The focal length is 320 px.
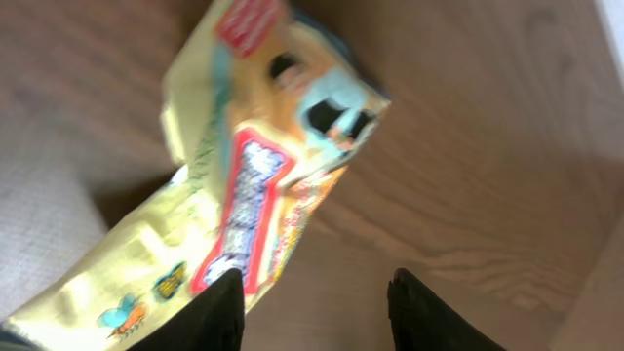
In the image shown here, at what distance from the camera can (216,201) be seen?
0.152 m

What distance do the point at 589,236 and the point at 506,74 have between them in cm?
44.3

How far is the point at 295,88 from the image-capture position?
5.86 inches

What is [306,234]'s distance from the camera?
23.3 cm

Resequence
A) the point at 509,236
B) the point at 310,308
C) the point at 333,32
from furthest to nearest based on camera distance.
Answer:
the point at 509,236
the point at 310,308
the point at 333,32

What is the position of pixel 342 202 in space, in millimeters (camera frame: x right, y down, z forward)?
(22, 20, 242)

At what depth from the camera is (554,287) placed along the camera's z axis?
53.4 cm

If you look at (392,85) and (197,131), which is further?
(392,85)

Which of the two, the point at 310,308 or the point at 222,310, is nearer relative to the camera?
the point at 222,310

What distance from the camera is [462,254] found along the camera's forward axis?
13.87 inches

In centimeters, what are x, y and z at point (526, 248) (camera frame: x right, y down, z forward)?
(29.2, 9.9, 43.2)

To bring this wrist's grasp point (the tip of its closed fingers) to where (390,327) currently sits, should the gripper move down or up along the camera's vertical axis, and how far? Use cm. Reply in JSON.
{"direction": "down", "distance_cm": 12.1}

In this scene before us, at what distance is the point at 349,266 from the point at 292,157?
13.2cm

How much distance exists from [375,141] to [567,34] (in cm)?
26.6

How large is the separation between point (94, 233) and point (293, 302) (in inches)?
5.78

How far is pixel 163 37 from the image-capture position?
0.154 metres

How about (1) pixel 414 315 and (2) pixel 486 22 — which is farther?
(2) pixel 486 22

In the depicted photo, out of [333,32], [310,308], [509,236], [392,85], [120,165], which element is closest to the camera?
[120,165]

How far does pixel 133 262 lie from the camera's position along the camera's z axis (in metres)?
0.143

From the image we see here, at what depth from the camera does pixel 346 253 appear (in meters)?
0.259

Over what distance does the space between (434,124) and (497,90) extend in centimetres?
8.6

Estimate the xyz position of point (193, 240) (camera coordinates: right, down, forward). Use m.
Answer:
(-0.057, 0.030, 0.149)

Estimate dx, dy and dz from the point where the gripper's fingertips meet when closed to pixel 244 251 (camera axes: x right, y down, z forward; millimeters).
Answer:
(-37, 7, 75)

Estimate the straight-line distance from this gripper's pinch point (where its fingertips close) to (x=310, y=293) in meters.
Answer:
0.169

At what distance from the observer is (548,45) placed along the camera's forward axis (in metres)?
0.316

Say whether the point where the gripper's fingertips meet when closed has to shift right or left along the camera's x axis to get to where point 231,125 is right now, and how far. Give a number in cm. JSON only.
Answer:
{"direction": "left", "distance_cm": 3.7}

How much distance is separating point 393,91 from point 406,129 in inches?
1.35
